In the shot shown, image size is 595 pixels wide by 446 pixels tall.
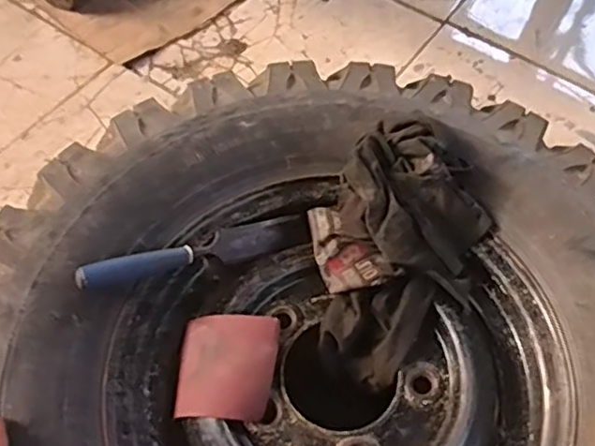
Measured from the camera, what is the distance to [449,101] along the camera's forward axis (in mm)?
754

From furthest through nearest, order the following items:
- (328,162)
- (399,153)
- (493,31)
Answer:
(493,31)
(328,162)
(399,153)

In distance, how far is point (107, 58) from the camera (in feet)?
3.569

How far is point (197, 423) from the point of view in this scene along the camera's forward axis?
1.980ft

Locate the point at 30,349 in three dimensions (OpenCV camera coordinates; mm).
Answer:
(-242, 115, 592)

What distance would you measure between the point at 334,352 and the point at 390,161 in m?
0.207

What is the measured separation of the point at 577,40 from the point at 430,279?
67.9cm

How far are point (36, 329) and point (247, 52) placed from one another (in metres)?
0.650

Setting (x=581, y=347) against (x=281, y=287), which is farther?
(x=281, y=287)

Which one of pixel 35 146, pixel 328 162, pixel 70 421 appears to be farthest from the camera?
pixel 35 146

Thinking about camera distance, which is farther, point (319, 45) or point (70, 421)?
point (319, 45)

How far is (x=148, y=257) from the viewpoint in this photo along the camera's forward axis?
2.135ft

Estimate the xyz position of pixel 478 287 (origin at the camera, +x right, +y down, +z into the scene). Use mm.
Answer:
(203, 72, 700)

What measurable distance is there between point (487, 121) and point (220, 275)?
1.174ft

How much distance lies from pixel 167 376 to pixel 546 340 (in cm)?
38.8

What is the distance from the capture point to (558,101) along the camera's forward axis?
102.5 cm

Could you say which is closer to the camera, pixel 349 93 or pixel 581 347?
pixel 581 347

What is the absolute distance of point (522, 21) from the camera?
1115mm

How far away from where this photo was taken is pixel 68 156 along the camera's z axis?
731 millimetres

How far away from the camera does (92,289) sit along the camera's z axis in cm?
63.0

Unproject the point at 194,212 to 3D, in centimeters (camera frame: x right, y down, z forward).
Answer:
(-11.1, -1.2, 69.5)

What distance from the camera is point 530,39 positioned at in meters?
1.103

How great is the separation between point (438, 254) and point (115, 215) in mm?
338
